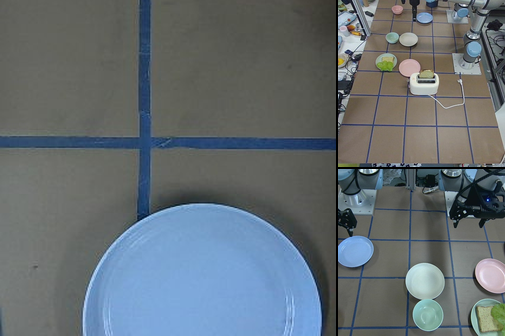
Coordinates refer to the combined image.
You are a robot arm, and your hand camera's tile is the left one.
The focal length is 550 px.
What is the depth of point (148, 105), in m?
0.476
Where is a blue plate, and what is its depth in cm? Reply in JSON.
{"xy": [202, 304], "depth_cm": 48.0}
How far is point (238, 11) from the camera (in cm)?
47.3
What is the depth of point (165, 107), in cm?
47.6
